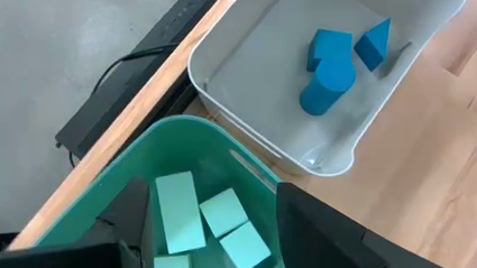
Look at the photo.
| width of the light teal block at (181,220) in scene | 2.9 centimetres |
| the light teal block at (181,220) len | 5.8 centimetres |
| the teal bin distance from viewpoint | 28.9 centimetres |
